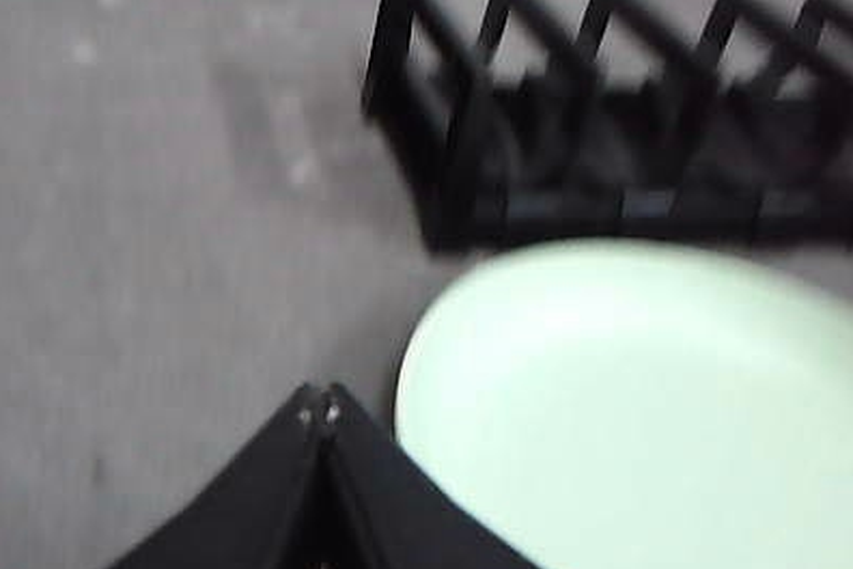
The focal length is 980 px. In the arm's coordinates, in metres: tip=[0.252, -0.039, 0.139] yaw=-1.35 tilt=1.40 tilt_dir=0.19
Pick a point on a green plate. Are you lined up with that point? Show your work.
Green plate: pixel (690, 436)
Where the gripper would land if lowered straight down: below the picture
Offset right in the picture ≈ 0.134 m
Offset up in the picture ≈ 0.132 m
Picture right, in the arm's axes = (cos(yaw), sin(yaw)) = (cos(-1.35), sin(-1.35)) = (0.219, -0.976)
Picture up, in the arm's axes = (-sin(yaw), cos(yaw)) = (0.976, 0.219)
Move = offset right * picture right + offset up * picture up = 0.134 * (0.219, -0.976) + 0.132 * (0.976, 0.219) = (0.158, -0.102) m
New position = tip + move = (0.252, -0.039) + (0.158, -0.102) = (0.410, -0.141) m
Distance to move = sqrt(0.158^2 + (-0.102)^2) = 0.188 m
Lined up (within 0.02 m)? 0.188 >= 0.02, so no
